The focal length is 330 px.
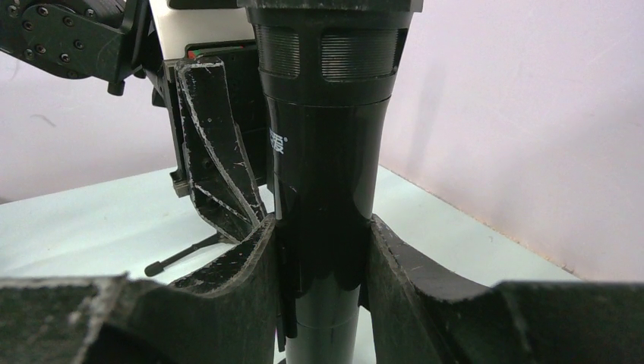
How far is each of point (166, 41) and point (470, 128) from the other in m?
0.552

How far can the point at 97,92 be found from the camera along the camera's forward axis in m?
0.608

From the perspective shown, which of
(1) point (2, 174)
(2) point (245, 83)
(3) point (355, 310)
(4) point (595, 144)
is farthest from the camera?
(1) point (2, 174)

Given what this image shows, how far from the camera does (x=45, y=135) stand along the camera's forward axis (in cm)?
59.1

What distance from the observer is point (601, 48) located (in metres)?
0.424

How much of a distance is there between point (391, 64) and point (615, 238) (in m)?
0.554

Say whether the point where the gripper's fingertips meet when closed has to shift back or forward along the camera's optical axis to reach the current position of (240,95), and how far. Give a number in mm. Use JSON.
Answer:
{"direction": "forward", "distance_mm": 36}

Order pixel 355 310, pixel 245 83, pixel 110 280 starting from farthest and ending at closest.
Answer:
pixel 245 83
pixel 355 310
pixel 110 280

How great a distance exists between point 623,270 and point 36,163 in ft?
3.236

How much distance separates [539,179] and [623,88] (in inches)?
6.32

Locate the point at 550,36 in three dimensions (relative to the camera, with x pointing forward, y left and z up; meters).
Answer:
(0.463, -0.324, 0.212)

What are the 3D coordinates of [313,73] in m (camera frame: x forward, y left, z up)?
(0.082, 0.003, 0.027)

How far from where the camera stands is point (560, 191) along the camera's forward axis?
1.644ft

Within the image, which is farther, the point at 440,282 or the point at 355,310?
the point at 355,310

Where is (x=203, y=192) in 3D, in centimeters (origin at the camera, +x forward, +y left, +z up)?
(19.7, 7.4, -0.6)

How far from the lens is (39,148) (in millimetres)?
593

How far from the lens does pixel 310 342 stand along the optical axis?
0.141 m

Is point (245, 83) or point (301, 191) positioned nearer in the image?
point (301, 191)

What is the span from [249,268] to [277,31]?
6.0 cm

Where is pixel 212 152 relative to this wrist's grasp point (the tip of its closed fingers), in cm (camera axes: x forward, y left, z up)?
(1.6, 5.6, 3.3)

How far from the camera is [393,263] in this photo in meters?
0.090

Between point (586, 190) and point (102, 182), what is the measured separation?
829 mm

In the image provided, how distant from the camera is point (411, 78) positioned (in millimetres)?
672

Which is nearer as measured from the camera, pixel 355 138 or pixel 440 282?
pixel 440 282

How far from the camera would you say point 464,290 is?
0.216 feet

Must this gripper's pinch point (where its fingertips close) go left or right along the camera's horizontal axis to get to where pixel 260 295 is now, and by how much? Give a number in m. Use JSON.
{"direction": "left", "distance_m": 0.017}

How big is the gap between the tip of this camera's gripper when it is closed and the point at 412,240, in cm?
42.0
